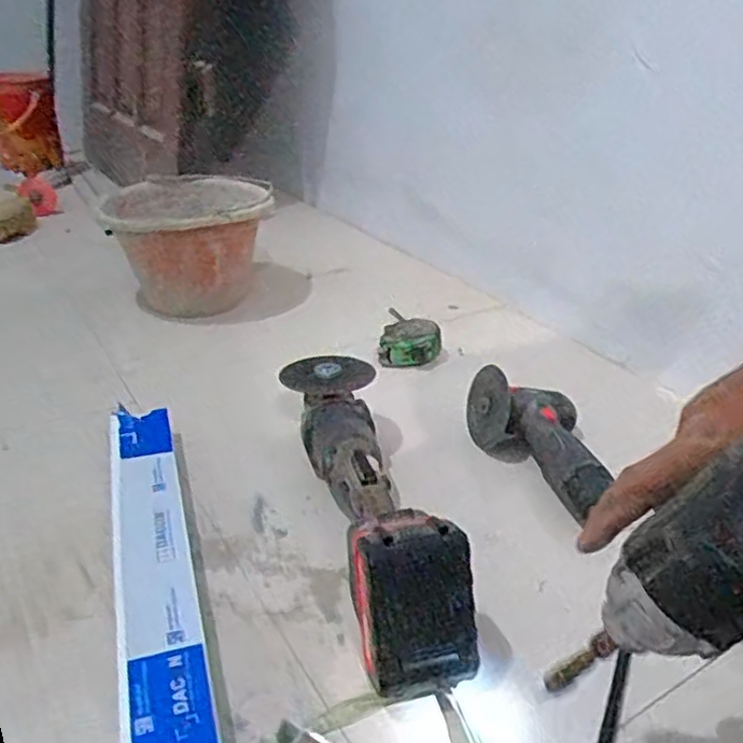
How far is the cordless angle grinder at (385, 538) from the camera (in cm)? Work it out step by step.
Edges: (342, 356), (441, 688)
Actual size: about 30.8 cm
Size in pixels = sqrt((441 - 342)^2 + (688 - 356)^2) = 346 px
Focal length: about 690 px
Distance from the camera = focal length * actual size / size in pixels = 690 * 30.8 / 346 = 61.4 cm
